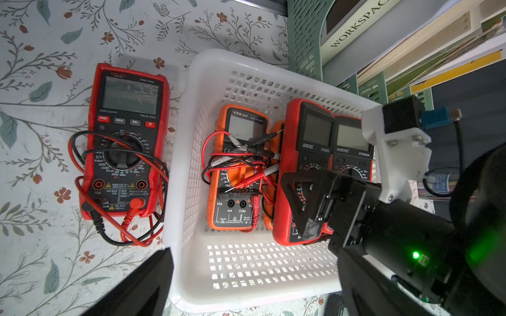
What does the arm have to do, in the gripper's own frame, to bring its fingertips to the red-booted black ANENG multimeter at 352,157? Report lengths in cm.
right 16.7 cm, then down 4.6 cm, then forward 20.3 cm

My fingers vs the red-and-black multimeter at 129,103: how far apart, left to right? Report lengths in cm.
left 15.1 cm

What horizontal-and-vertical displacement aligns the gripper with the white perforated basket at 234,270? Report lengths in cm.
left 2.2 cm, then down 12.6 cm

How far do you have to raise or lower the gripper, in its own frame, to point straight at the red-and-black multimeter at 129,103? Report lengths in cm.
up 4.6 cm

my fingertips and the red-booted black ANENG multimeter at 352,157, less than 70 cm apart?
yes

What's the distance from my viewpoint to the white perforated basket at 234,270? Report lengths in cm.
21.7 cm

